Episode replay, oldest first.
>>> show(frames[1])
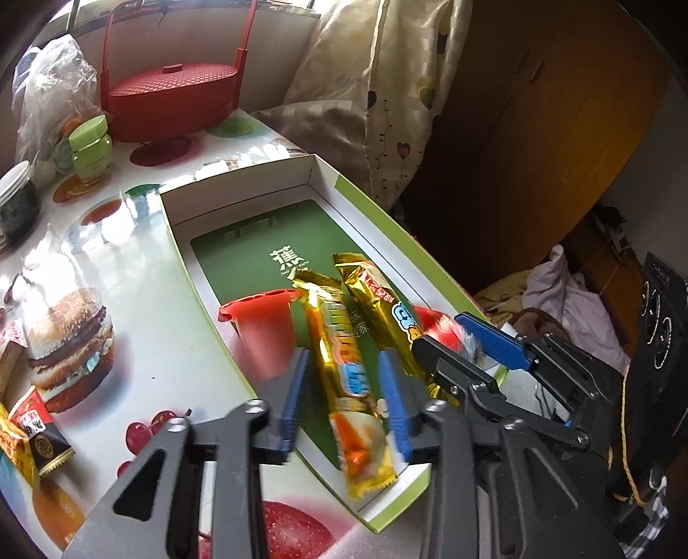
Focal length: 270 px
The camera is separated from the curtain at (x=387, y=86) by 45 cm.
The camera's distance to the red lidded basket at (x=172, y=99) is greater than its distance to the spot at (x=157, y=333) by 8 cm.
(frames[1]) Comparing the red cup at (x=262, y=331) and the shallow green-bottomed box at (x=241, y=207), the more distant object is the shallow green-bottomed box.
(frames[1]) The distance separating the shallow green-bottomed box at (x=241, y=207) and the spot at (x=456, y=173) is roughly 79 cm.
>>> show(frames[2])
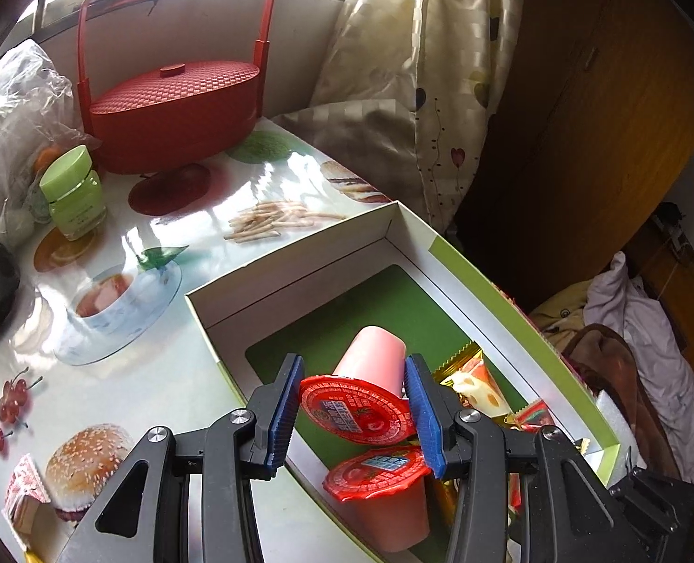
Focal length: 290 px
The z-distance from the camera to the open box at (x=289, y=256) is 16 cm.
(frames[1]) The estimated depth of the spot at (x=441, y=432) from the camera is 7 cm.
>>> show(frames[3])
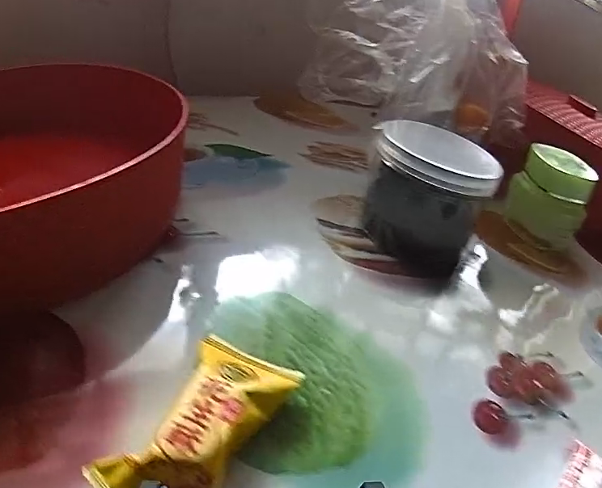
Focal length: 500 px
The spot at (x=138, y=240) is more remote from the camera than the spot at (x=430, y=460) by 5 cm.
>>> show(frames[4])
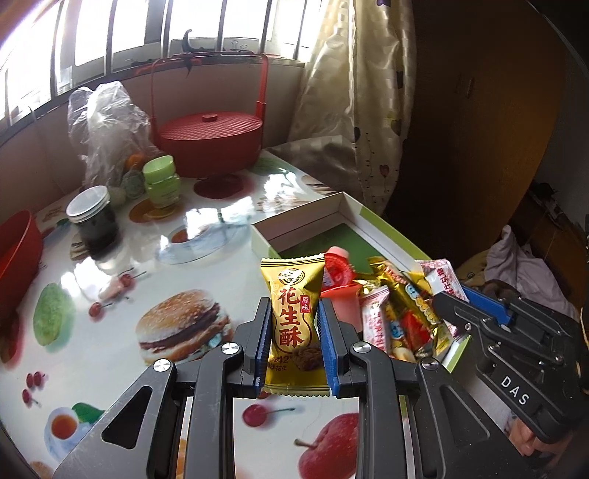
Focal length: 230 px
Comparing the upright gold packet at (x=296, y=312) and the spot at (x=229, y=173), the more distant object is the spot at (x=229, y=173).
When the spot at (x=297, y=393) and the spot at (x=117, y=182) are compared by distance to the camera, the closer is the spot at (x=297, y=393).
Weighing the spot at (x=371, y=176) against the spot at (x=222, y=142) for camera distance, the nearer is the spot at (x=222, y=142).
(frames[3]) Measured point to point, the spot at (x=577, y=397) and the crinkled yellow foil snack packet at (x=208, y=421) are 19 cm apart.
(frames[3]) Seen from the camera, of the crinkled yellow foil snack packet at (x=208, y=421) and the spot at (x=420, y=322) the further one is the spot at (x=420, y=322).
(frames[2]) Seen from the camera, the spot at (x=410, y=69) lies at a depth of 42 cm.
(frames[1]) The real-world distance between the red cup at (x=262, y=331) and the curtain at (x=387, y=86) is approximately 58 cm.
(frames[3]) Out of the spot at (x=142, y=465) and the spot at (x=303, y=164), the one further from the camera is the spot at (x=303, y=164).
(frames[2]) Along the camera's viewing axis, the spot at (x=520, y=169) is 67 cm out.
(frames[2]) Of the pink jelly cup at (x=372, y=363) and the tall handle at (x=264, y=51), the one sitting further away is the tall handle.
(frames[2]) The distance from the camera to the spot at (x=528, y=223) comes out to 74 cm.
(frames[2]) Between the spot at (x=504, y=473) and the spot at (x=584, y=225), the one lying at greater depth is the spot at (x=584, y=225).
